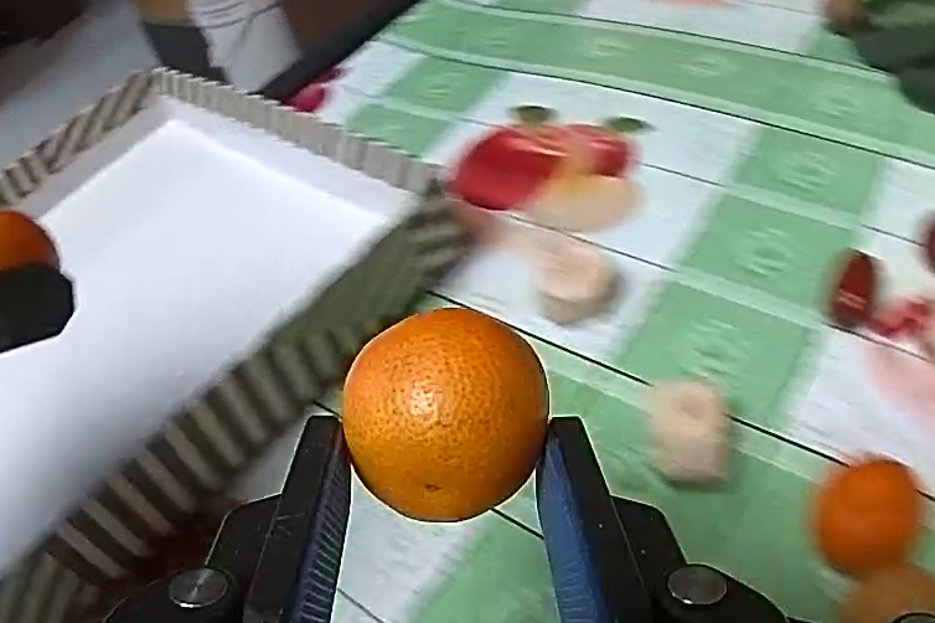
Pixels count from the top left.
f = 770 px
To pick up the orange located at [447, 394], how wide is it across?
1.2 inches
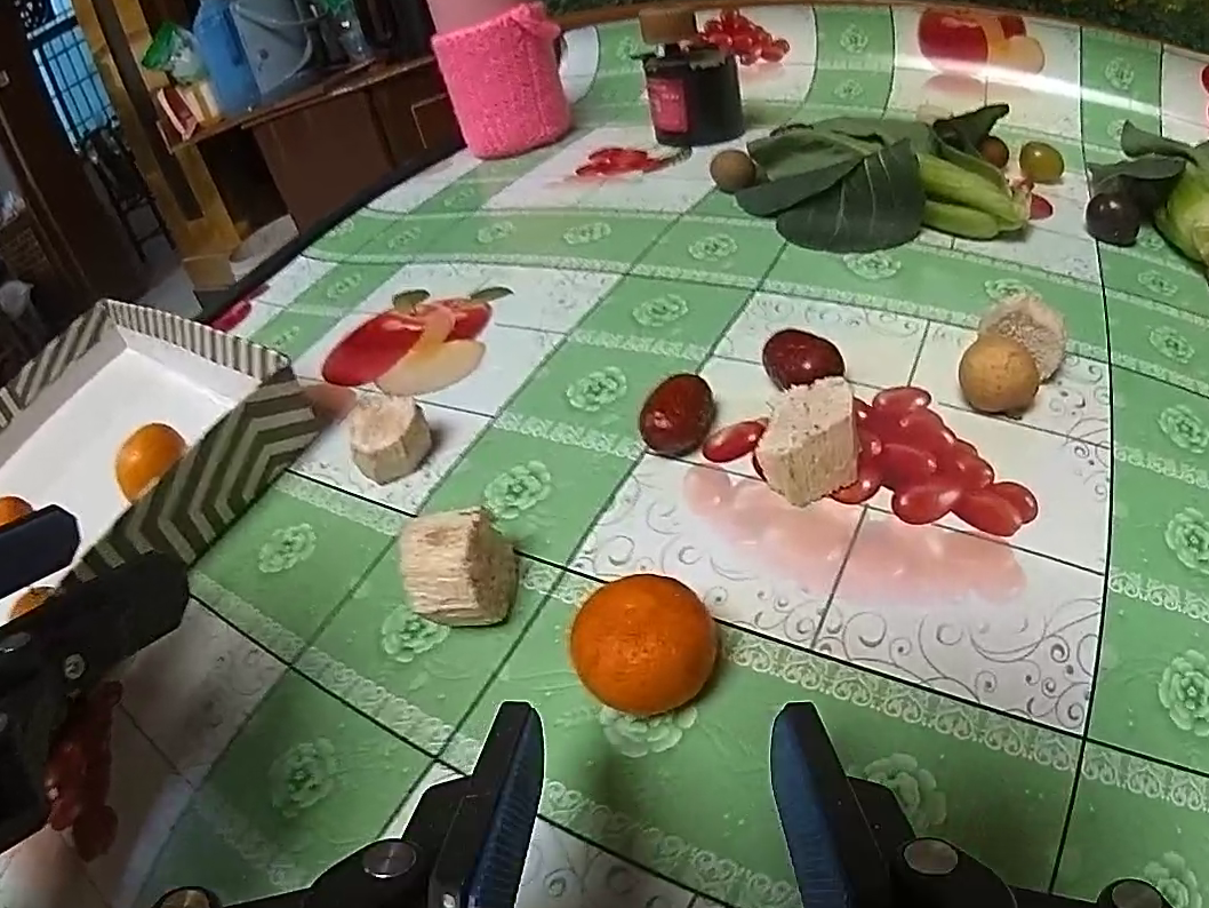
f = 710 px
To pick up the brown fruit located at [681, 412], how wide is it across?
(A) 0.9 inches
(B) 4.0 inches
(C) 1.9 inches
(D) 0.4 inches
A
